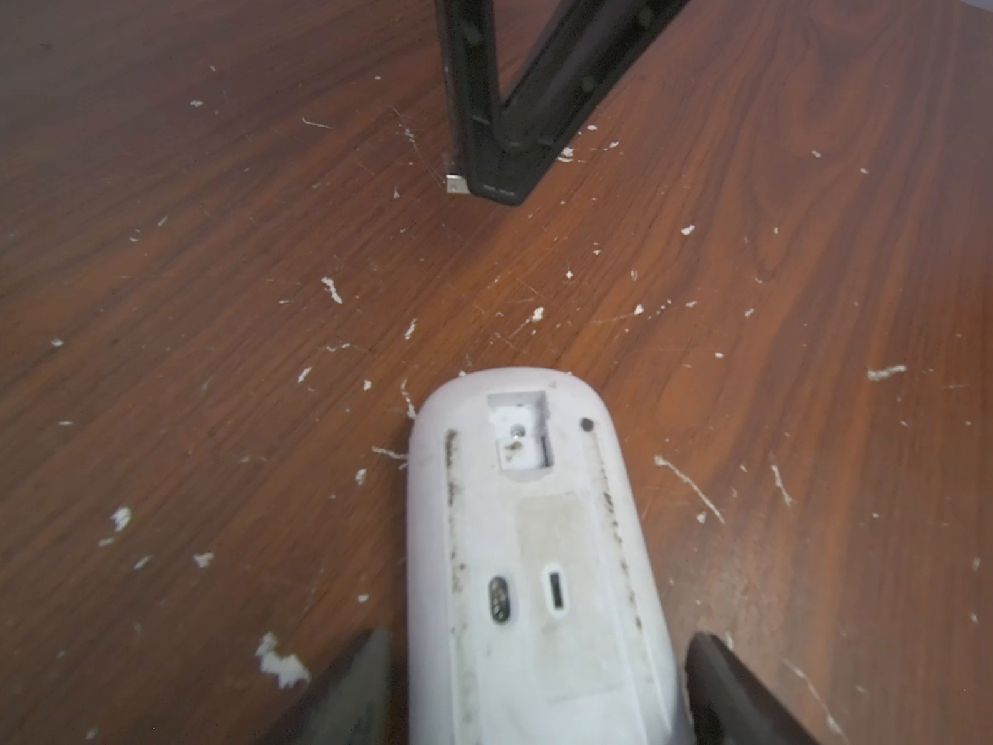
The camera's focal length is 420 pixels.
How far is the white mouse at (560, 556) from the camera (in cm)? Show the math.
Physical size ≈ 5.4 cm
Edge pixels: (407, 558), (647, 555)
Apparent size = √((647 - 407)² + (558 - 555)²) = 240 px
Distance = focal length · physical size / apparent size = 420 · 5.4 / 240 = 9.4 cm
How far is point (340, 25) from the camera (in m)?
0.221
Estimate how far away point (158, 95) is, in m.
0.180
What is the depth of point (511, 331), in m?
0.148
